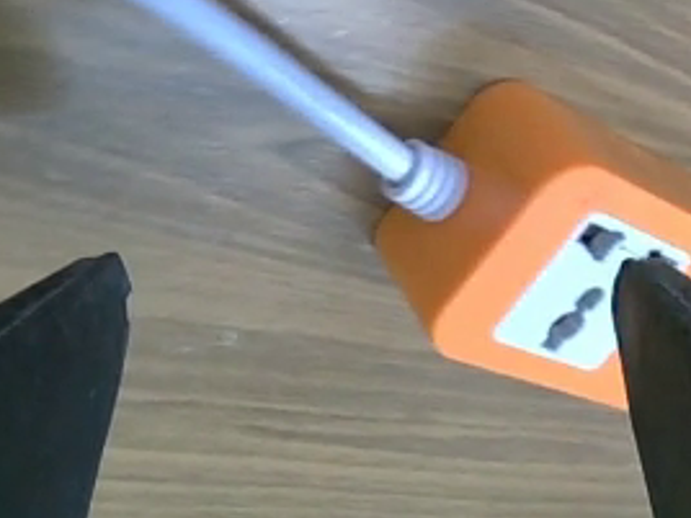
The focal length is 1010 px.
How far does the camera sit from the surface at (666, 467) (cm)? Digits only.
12.4

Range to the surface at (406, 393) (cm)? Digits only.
25.0

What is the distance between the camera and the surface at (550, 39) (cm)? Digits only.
19.7

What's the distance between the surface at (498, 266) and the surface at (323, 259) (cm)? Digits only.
4.2

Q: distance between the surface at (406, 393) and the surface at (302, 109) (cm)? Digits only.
9.2

